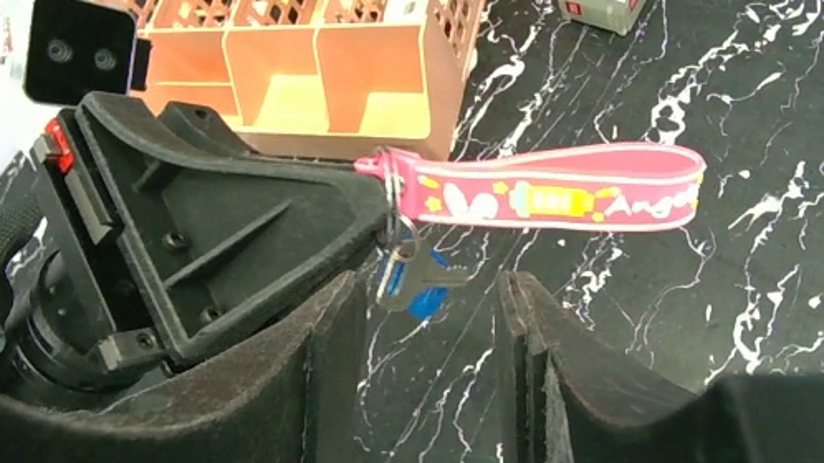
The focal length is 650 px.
Compared to the pink tag, is the small blue-headed key more to the left or to the right in this photo?
left
As seen in the frame, should the pink tag be carried up or down to reach the small blue-headed key?
down
